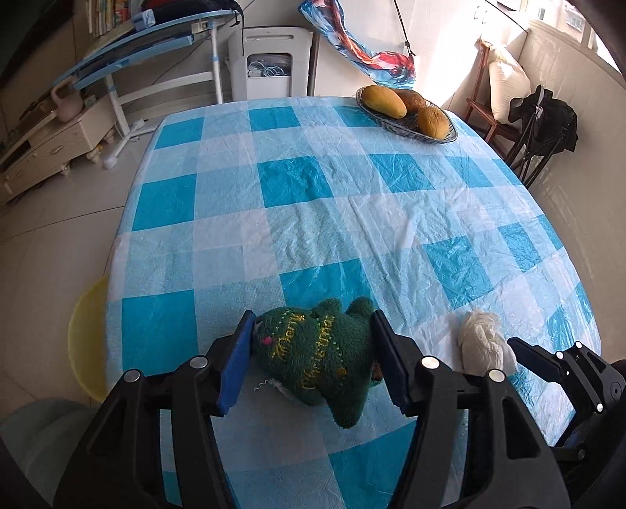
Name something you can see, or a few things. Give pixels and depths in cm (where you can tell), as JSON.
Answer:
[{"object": "yellow basin", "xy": [88, 337]}, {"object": "tissue", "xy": [483, 341], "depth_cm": 11.6}, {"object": "green plush toy", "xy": [321, 352], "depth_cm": 9.2}, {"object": "glass bowl", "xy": [450, 136]}, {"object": "blue-checked tablecloth", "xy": [313, 204], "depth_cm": 18.1}]

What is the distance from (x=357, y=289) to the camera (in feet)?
0.485

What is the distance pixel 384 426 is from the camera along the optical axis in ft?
0.340

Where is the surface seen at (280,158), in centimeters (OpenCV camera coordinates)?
(-2.9, -8.8, 20.8)

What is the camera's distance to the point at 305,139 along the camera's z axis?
8.90 inches

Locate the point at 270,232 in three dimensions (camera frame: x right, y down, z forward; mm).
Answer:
(-29, -15, 164)

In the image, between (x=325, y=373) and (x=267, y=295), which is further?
(x=267, y=295)

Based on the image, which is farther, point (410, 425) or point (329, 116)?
point (329, 116)

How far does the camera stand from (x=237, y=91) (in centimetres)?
89.2

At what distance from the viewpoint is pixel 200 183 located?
183mm

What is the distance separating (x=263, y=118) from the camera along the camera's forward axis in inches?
9.59

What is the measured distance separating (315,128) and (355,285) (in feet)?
0.603

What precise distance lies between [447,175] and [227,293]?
0.245 m

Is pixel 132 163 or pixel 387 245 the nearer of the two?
pixel 387 245

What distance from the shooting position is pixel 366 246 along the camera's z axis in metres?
0.166

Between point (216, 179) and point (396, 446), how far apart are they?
23.1 centimetres

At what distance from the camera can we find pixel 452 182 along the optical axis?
22.1cm

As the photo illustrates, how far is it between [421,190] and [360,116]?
13.9 centimetres
